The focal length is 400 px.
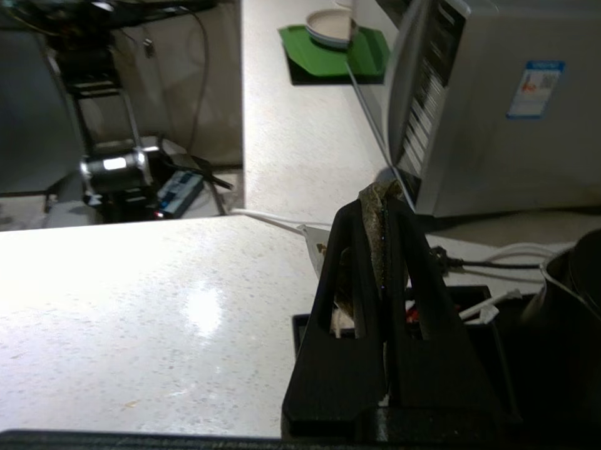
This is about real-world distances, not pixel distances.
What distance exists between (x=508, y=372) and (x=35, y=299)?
50.7 centimetres

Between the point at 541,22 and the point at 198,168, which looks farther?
the point at 198,168

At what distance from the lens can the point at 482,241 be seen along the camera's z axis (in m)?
0.541

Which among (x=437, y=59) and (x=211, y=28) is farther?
(x=211, y=28)

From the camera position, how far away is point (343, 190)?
61.5cm

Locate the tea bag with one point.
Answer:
[375,219]

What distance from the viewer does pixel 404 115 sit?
0.537 metres

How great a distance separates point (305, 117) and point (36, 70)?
1202 millimetres

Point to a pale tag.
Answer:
[316, 248]

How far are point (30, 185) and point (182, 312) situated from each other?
1.660 meters

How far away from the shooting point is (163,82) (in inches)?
62.14

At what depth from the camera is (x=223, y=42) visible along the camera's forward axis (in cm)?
152.2

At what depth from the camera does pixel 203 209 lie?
4.972 feet

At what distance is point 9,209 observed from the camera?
1.590m

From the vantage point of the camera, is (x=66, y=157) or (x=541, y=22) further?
(x=66, y=157)

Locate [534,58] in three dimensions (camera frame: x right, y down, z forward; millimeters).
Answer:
(249, -178, 403)

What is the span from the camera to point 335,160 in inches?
26.51

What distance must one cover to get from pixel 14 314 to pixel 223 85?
133.8 cm

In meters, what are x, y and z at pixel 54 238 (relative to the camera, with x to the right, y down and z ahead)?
(-0.319, 0.018, 0.550)
